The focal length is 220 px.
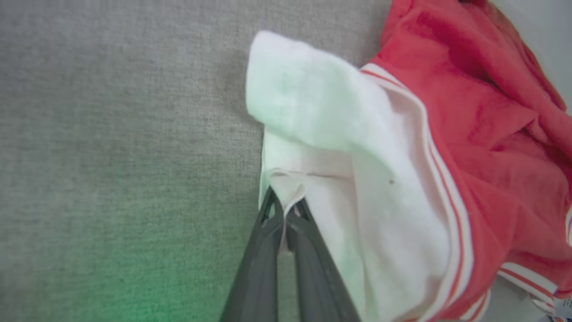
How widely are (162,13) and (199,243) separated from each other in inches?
4.04

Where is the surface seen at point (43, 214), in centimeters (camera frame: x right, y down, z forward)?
(-8.2, 2.1, 7.0)

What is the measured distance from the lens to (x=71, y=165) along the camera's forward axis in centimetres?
7.5

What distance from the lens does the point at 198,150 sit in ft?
0.295

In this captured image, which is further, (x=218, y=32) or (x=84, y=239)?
(x=218, y=32)

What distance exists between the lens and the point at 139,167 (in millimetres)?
82

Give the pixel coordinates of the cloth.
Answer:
(313, 134)

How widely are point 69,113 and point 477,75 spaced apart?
22.6cm

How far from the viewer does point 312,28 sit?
0.119 meters

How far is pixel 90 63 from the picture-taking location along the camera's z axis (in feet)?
0.275

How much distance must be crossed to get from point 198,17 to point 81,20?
0.048 meters

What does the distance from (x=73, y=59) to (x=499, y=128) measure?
0.236 m

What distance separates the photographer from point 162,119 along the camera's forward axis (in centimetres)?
8.8

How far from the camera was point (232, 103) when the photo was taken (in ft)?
0.321

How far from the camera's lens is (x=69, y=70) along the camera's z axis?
8.1 cm

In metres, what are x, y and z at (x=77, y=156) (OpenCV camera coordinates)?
(-0.074, 0.001, 0.076)
